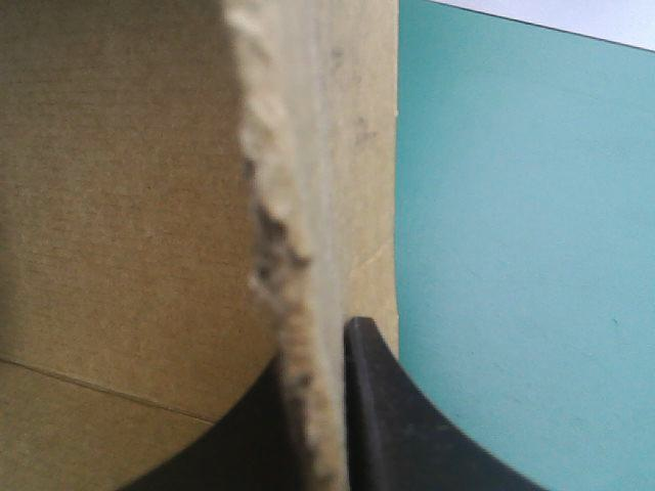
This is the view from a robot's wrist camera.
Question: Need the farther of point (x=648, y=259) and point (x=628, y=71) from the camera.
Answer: I'd go with point (x=628, y=71).

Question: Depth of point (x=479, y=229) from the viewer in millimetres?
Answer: It's about 370 mm away.

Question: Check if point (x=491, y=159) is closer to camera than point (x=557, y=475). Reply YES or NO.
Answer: NO

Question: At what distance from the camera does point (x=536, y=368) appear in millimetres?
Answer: 329 mm, roughly.

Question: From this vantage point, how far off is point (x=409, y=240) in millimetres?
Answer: It's 376 mm away.

